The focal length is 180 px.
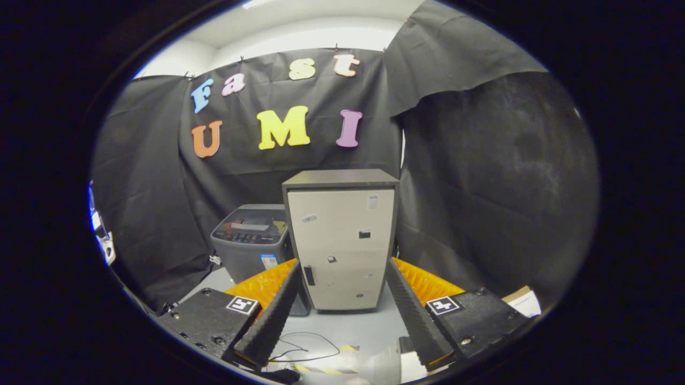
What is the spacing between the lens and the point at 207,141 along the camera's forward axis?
3.089 feet

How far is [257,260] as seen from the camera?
61.5 centimetres

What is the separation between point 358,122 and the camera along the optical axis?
3.573 ft

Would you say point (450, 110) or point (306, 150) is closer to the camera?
point (450, 110)

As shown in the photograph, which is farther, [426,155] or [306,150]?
[306,150]

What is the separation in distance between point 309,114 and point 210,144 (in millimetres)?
795

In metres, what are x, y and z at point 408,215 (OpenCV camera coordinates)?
(0.413, 0.121, 1.127)

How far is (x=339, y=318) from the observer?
2.714 feet

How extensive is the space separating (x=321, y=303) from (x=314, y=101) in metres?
1.387

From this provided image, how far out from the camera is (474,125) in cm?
43.2

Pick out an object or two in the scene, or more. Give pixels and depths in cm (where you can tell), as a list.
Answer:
- floor [353,326]: 76.5 cm
- black cloth wall [155,203]
- thin black cable [305,347]
- grey washing machine [251,240]: 62.9 cm
- tall cabinet [343,240]: 59.9 cm

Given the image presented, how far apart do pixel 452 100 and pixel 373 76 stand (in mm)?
756

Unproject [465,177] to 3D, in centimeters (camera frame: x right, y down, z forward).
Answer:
(45.2, -9.8, 55.8)

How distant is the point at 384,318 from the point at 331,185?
0.961m

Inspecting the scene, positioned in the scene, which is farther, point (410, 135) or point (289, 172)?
point (289, 172)

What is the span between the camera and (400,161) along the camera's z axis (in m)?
1.080

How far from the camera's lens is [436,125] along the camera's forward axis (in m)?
0.658

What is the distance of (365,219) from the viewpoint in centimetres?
56.5
